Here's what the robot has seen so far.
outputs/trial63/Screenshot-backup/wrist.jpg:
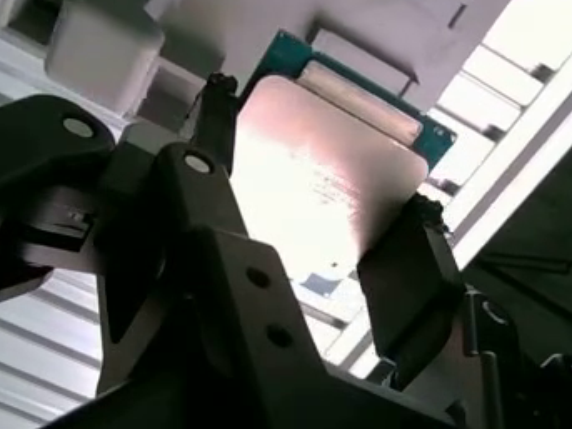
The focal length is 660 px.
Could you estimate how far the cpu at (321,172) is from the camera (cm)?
It's about 14.8 centimetres away.
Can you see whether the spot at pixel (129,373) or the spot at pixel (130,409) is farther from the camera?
The spot at pixel (129,373) is the farther one.
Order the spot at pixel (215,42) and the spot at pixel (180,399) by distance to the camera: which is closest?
The spot at pixel (180,399).
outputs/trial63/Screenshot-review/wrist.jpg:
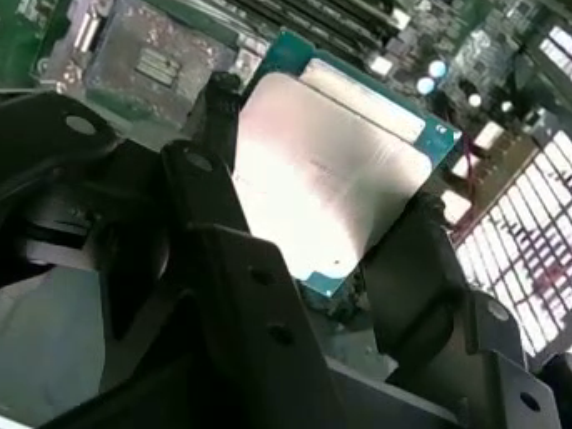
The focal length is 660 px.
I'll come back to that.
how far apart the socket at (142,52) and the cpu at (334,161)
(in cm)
About 19.0 centimetres.
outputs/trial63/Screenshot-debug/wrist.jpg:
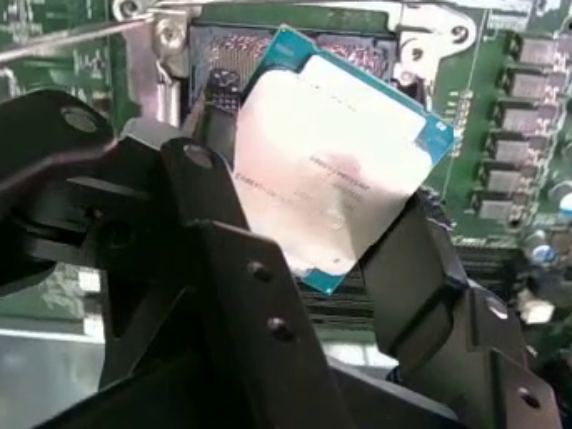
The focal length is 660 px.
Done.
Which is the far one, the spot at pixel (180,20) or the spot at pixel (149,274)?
The spot at pixel (180,20) sits farther back.
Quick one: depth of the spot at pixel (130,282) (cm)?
Estimated at 10.8 centimetres.
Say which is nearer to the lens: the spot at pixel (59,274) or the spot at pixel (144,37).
The spot at pixel (144,37).
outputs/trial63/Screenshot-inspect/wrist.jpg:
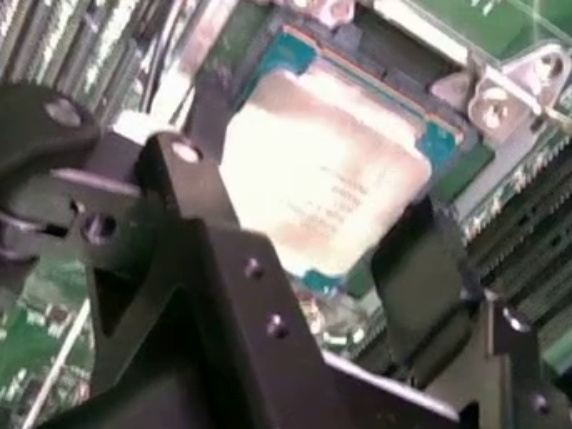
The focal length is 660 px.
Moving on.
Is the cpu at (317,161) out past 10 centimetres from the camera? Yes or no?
yes
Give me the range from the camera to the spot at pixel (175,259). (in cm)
Close to 8.9 centimetres.
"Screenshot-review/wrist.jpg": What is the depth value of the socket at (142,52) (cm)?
I'd estimate 30.8 centimetres.
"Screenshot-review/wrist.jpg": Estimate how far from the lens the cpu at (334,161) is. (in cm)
It's about 14.7 centimetres away.
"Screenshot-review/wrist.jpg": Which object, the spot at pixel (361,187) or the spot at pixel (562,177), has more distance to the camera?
The spot at pixel (562,177), by depth.
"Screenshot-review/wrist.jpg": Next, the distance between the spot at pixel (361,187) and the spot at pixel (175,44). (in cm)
It's about 18.3 centimetres.
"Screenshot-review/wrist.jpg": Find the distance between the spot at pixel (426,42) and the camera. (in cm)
Roughly 30.5 centimetres from the viewpoint.
